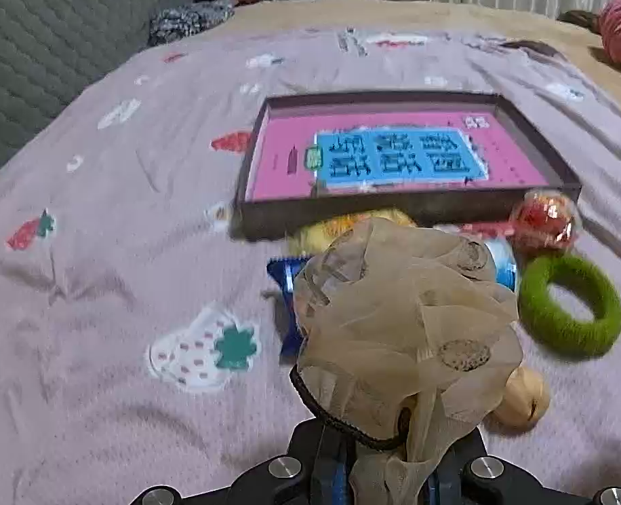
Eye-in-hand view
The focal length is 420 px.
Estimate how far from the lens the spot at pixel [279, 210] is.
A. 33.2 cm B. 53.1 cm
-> A
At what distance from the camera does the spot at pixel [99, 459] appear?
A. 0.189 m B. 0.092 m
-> A
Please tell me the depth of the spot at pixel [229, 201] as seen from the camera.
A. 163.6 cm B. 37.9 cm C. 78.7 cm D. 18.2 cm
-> B
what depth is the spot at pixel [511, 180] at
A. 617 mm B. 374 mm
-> B
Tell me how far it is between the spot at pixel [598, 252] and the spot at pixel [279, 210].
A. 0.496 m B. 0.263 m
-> B
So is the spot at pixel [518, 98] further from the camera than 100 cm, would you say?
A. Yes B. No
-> B
